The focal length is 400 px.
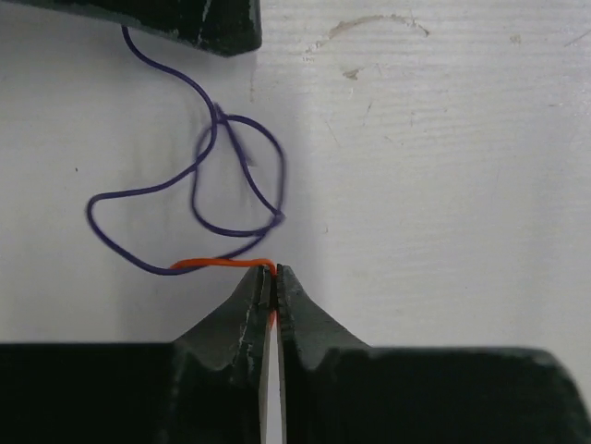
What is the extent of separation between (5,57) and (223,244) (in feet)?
0.32

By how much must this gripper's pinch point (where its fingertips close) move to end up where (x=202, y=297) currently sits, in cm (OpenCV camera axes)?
(-3.0, 1.0, 1.0)

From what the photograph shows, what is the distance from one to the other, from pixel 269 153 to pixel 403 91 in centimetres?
5.3

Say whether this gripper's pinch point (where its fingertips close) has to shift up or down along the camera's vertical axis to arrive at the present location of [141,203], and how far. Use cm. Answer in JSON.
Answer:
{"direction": "up", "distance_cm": 2.7}

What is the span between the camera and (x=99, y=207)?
146mm

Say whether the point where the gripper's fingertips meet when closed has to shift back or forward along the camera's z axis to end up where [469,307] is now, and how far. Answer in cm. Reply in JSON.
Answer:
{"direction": "forward", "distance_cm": 2.2}

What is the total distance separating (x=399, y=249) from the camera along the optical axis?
0.529 ft

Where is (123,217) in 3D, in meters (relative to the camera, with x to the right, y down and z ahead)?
(-0.065, -0.002, 0.148)

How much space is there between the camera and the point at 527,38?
14.4cm

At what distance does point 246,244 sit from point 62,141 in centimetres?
7.6

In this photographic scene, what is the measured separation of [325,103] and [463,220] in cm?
7.1

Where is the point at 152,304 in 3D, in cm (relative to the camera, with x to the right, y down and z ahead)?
(-5.7, 3.3, 15.8)

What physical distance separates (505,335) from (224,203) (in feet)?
0.44

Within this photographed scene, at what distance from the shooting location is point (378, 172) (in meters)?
0.15

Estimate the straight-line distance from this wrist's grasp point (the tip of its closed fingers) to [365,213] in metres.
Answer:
0.04

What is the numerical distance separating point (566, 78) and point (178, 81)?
0.458ft

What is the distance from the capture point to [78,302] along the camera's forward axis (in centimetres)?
15.5

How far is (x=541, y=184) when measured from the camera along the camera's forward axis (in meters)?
0.16

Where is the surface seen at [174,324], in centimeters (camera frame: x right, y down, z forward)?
(-5.0, 4.2, 16.2)

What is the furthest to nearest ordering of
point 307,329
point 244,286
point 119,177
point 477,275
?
point 477,275 → point 119,177 → point 244,286 → point 307,329

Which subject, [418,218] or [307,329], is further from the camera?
[418,218]

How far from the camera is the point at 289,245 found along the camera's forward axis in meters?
0.16

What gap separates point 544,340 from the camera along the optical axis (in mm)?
179

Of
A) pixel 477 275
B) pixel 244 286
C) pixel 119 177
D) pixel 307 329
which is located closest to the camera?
pixel 307 329

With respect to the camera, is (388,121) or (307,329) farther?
(388,121)

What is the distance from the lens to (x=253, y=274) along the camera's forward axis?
12.8 cm
